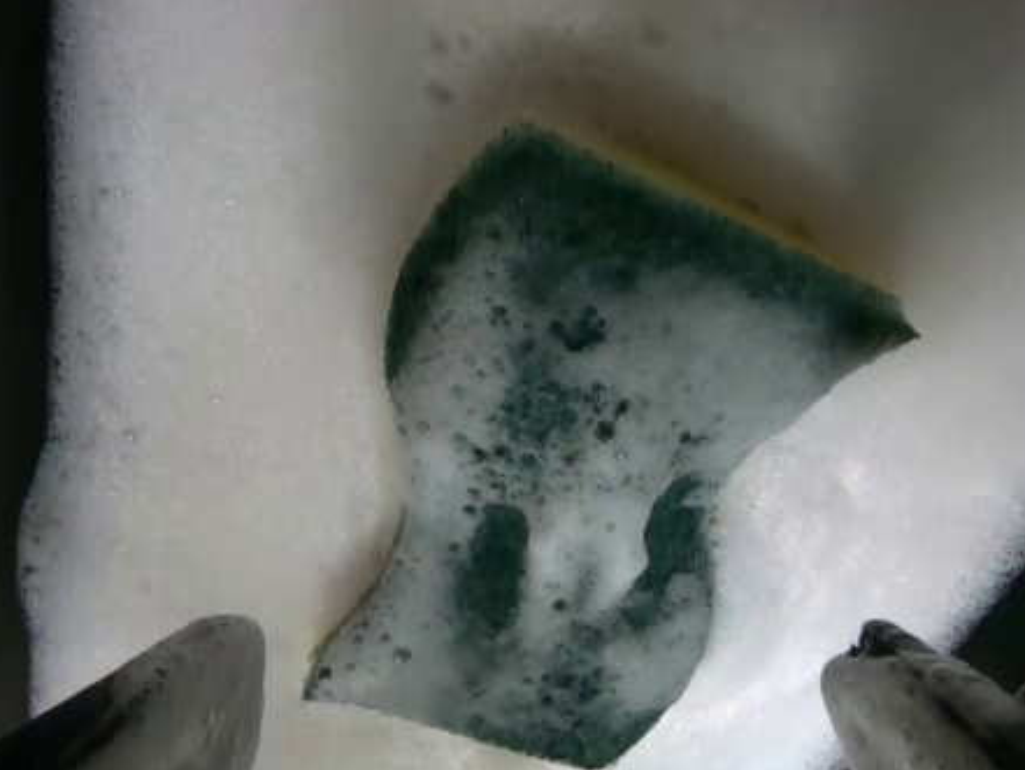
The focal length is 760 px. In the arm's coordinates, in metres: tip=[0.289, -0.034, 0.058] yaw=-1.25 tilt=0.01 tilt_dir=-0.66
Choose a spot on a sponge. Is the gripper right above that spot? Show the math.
Sponge: at (621, 333)
Spot straight below the gripper: (537, 477)
Error right in the picture: about 0.013 m
Error up in the picture: about 0.029 m
Picture right, in the arm's axes = (cos(yaw), sin(yaw)) = (cos(-1.25), sin(-1.25)) = (0.315, -0.949)
Picture up, in the arm's axes = (-sin(yaw), cos(yaw)) = (0.949, 0.315)
Move = error right * picture right + error up * picture up = 0.013 * (0.315, -0.949) + 0.029 * (0.949, 0.315) = (0.032, -0.003) m
Target = tip + move = (0.289, -0.034) + (0.032, -0.003) = (0.321, -0.037) m
Distance to move = sqrt(0.032^2 + (-0.003)^2) = 0.032 m
Lined up (within 0.02 m)? 0.032 >= 0.02, so no
